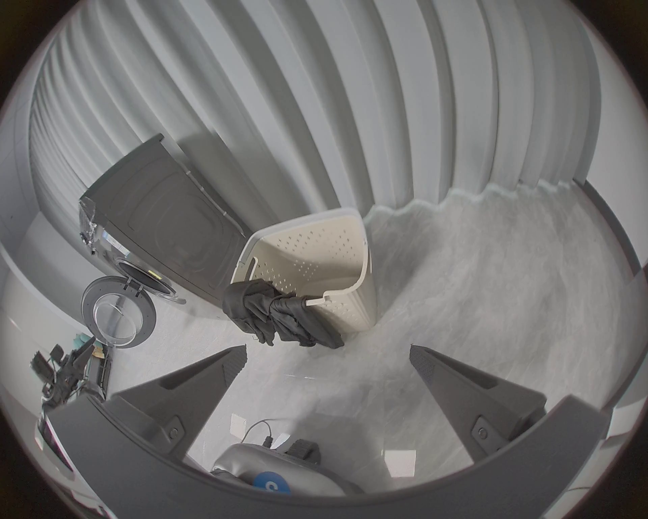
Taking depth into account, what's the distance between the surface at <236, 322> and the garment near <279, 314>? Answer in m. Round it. 0.14m
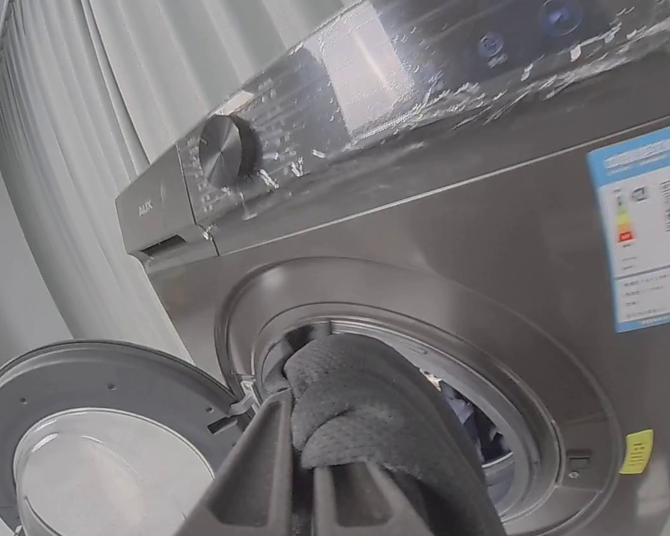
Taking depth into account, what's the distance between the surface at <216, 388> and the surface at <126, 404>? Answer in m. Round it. 0.12m
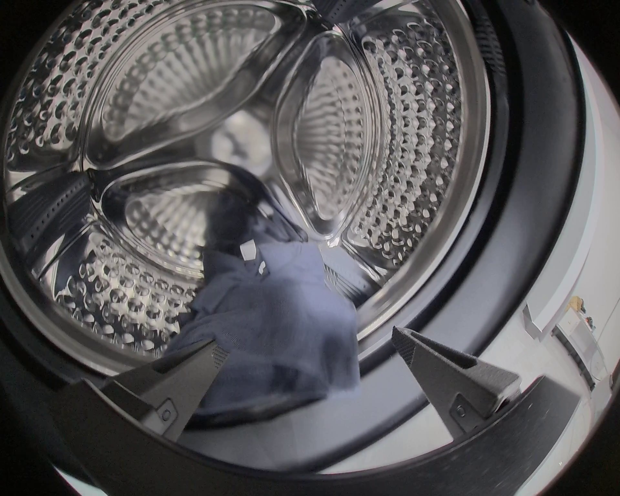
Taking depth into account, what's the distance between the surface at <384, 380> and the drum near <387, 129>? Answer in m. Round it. 0.36m
